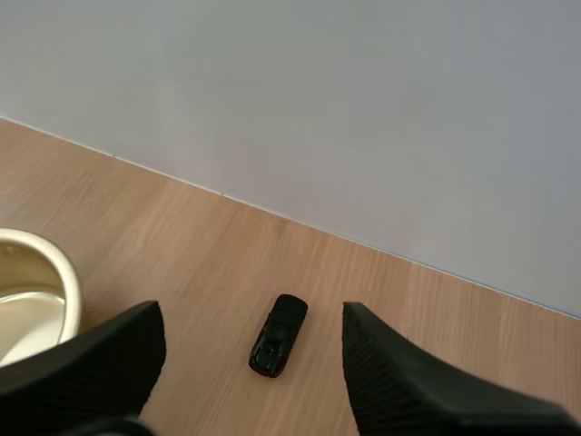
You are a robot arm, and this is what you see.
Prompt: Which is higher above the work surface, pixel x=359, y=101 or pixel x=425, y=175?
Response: pixel x=359, y=101

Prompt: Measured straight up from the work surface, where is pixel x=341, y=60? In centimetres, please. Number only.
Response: 17.8

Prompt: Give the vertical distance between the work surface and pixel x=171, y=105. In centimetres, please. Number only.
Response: 10.4

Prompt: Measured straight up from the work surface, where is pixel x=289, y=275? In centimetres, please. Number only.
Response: 0.0

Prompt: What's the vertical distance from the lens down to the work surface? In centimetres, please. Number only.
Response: 29.2

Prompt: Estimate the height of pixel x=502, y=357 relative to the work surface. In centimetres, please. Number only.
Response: 0.0

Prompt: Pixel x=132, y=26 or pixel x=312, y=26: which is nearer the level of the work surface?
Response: pixel x=132, y=26

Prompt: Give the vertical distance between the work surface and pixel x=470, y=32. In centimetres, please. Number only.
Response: 20.8

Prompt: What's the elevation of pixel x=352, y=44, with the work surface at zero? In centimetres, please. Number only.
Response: 18.9

